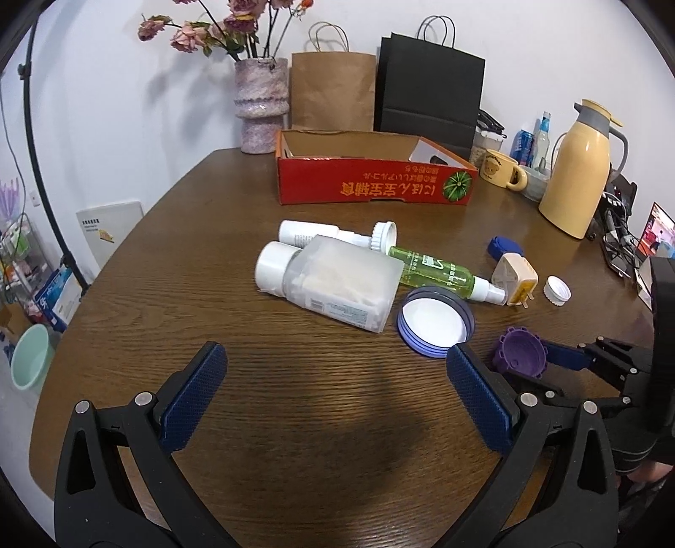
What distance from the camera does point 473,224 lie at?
14.08 inches

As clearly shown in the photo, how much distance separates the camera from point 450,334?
0.641ft

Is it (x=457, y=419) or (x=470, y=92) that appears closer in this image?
(x=457, y=419)

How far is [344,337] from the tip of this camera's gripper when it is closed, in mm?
68

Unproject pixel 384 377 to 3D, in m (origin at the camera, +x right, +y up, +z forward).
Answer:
(0.035, -0.078, 0.170)

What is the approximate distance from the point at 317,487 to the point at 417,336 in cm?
12.7

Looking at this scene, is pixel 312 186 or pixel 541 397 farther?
pixel 312 186

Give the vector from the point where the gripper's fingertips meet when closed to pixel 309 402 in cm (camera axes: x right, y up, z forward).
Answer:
(-1.7, -5.3, 2.3)

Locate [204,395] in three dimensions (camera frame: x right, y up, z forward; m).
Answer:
(-0.050, -0.048, 0.081)

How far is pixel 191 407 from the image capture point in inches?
2.75

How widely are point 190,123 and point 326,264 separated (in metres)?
0.675

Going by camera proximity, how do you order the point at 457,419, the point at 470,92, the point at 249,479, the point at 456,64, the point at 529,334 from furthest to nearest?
the point at 470,92 > the point at 456,64 > the point at 529,334 > the point at 457,419 > the point at 249,479

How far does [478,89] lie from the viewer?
1.467 feet

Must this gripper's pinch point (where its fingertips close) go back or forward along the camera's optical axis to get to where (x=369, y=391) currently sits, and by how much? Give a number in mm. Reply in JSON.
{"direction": "forward", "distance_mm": 31}

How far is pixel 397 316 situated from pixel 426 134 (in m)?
0.511

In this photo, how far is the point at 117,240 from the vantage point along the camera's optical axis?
764 millimetres

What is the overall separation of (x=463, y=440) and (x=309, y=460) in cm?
10.2

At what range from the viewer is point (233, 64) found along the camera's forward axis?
0.478 meters

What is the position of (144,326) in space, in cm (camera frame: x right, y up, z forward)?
(-16.9, -5.2, 18.1)

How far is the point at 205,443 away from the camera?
121 millimetres

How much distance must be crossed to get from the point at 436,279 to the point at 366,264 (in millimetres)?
69

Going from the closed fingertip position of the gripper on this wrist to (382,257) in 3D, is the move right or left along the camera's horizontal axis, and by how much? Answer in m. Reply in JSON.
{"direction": "right", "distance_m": 0.039}

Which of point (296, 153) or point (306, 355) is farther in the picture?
point (296, 153)

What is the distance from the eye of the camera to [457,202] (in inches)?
15.78

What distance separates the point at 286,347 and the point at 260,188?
0.973ft

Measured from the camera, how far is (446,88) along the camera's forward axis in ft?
1.505

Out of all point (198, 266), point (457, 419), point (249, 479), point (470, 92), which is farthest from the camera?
point (470, 92)
